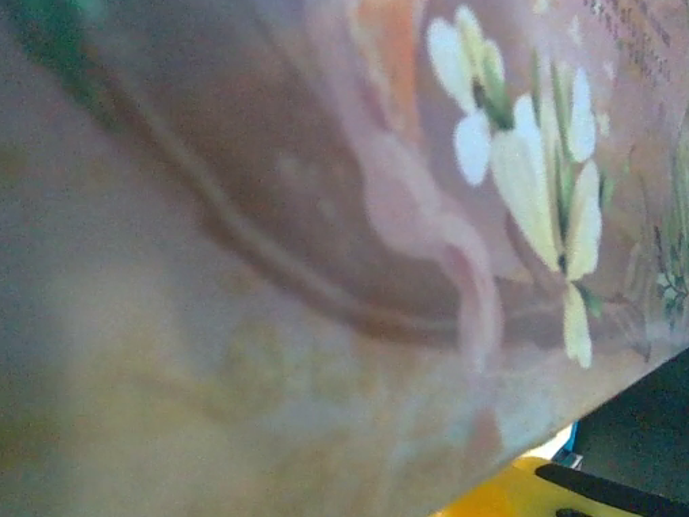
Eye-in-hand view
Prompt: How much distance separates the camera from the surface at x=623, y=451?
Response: 59.8 cm

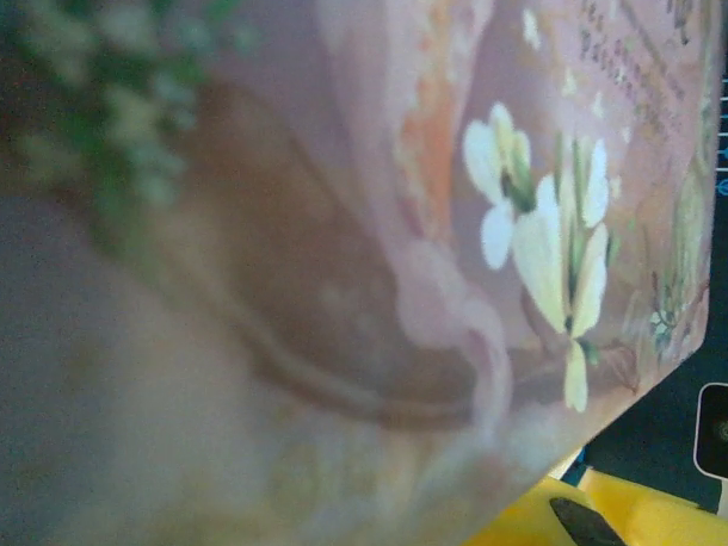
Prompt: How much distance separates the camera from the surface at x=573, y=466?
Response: 58.2 cm

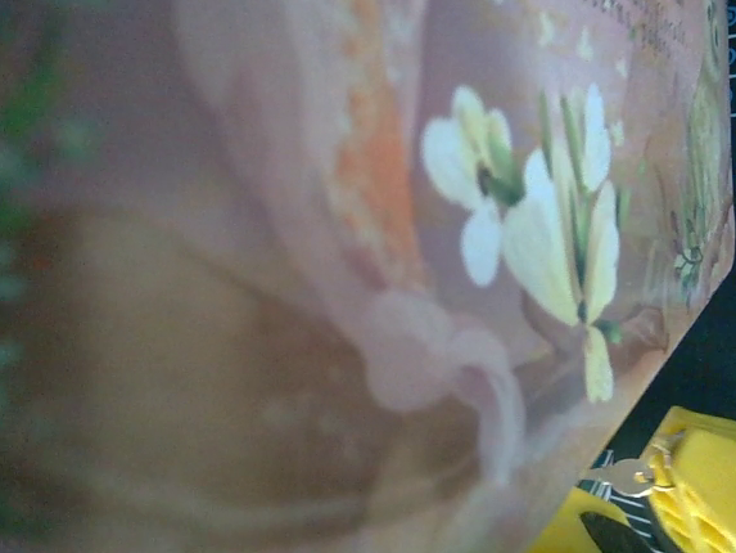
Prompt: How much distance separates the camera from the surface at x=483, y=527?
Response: 5.8 cm

